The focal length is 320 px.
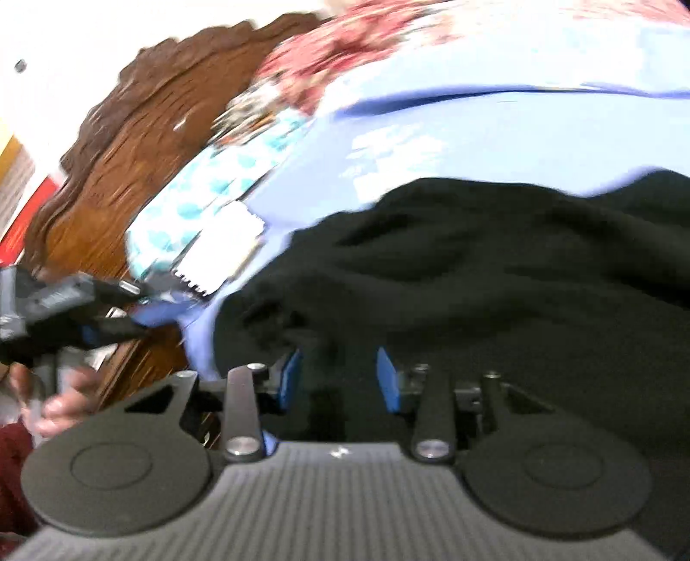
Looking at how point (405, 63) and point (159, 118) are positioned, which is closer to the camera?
point (405, 63)

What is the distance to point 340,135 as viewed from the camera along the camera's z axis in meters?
0.62

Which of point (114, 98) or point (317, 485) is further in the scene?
point (114, 98)

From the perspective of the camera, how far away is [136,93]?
2.510ft

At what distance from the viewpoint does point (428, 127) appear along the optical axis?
42.6 centimetres

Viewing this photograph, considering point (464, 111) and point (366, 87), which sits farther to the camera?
point (366, 87)

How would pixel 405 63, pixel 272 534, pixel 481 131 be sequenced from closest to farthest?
pixel 272 534 < pixel 481 131 < pixel 405 63

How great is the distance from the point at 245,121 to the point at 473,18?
23.39 inches

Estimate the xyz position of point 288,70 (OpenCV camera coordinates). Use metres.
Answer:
(-0.145, -0.602, 0.800)

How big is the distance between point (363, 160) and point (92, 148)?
34.83 inches

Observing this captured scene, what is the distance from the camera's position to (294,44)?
2.880 feet

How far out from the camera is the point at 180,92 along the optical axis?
33.07 inches

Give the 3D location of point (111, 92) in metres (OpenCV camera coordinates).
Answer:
(-0.756, -0.610, 0.741)

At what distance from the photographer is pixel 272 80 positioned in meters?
0.84

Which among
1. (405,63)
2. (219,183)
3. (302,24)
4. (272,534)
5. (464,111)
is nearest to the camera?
(272,534)

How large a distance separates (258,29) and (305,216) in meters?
1.02

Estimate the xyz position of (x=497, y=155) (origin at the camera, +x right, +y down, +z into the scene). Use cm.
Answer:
(16.5, -12.5, 28.9)

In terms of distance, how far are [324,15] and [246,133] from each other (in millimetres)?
900

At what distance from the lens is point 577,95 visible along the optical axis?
0.26 meters

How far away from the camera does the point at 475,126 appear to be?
0.35m

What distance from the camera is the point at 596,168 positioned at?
199mm

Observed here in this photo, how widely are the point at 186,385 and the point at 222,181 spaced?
664 mm

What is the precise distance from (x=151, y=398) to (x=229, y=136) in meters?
0.81
